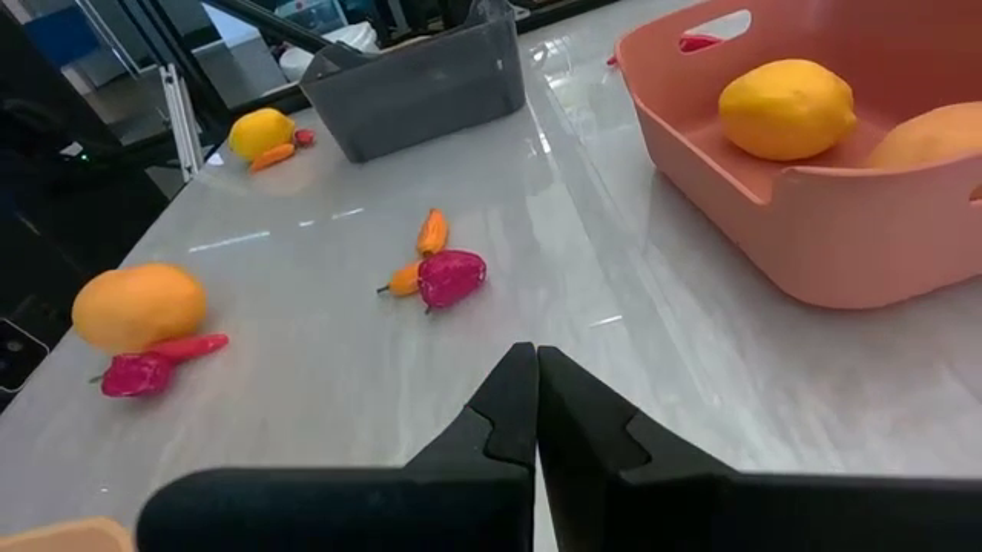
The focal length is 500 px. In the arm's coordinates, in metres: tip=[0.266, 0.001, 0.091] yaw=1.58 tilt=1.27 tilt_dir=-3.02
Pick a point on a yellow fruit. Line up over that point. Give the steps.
Yellow fruit: pixel (786, 105)
Going straight down, the gripper lands: below the image
Offset right in the image: about 0.135 m
Offset up in the image: about 0.195 m
Image right, in the arm's axes = (cos(yaw), sin(yaw)) = (cos(1.58), sin(1.58)) = (-0.009, 1.000)
Image up, in the arm's axes = (-sin(yaw), cos(yaw)) = (-1.000, -0.009)
Move = offset right * image right + offset up * image up = 0.135 * (-0.009, 1.000) + 0.195 * (-1.000, -0.009) = (-0.196, 0.133) m
New position = tip + move = (0.266, 0.001) + (-0.196, 0.133) = (0.070, 0.134) m
Distance to move = sqrt((-0.196)^2 + 0.133^2) = 0.237 m
Lined up already (within 0.02 m)? 0.237 >= 0.02, so no
